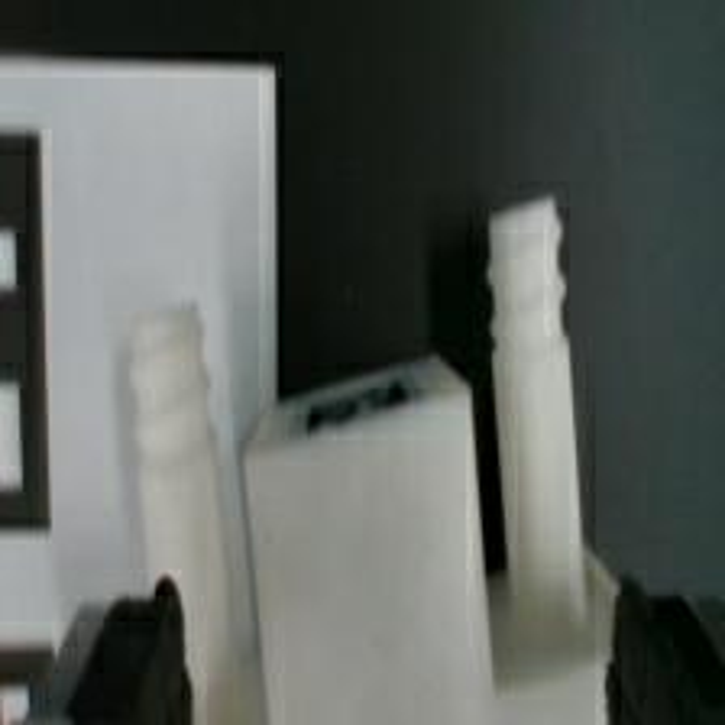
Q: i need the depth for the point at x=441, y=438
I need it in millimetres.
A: The point at x=441, y=438 has a depth from the camera of 83 millimetres.
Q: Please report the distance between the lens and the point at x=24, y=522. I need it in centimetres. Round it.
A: Seen from the camera, the point at x=24, y=522 lies at a depth of 12 centimetres.
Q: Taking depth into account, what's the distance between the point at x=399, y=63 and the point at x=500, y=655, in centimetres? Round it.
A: The point at x=399, y=63 and the point at x=500, y=655 are 7 centimetres apart.
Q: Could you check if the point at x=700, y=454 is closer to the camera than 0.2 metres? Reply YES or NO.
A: YES.
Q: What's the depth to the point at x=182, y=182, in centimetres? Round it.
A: The point at x=182, y=182 appears at a camera distance of 11 centimetres.
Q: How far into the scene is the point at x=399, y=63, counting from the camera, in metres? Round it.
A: The camera is separated from the point at x=399, y=63 by 0.12 metres.
